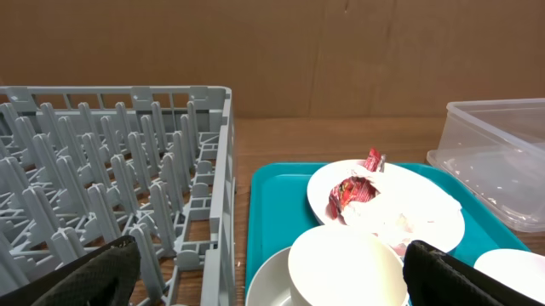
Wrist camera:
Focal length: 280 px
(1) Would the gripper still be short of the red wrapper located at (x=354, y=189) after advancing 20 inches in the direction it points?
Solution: No
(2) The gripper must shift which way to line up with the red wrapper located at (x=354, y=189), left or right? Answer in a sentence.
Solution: From the hand's current position, the red wrapper located at (x=354, y=189) is to the right.
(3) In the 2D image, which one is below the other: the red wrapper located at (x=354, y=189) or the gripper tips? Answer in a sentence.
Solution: In the 2D image, the gripper tips are below the red wrapper located at (x=354, y=189).
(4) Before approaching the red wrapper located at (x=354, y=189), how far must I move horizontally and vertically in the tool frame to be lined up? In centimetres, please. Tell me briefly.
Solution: The gripper should go 10.5 centimetres right and 12.7 centimetres down.
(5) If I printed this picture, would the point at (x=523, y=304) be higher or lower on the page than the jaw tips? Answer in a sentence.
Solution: The point at (x=523, y=304) is lower in the picture.
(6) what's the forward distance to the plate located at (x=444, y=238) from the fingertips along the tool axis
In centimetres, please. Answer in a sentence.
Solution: Counting only the direction the gripper points, the plate located at (x=444, y=238) is ahead of the jaw tips by 16.4 centimetres.
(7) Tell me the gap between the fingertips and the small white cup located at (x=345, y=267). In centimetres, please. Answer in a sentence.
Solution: Right now, the small white cup located at (x=345, y=267) is 12.0 centimetres from the gripper tips.
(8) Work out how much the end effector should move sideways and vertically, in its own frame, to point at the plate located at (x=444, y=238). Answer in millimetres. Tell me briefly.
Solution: Shift 191 millimetres right and 148 millimetres down.
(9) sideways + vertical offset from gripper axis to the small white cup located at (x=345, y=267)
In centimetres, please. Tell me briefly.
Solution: Go 5.1 centimetres right and 8.5 centimetres down.
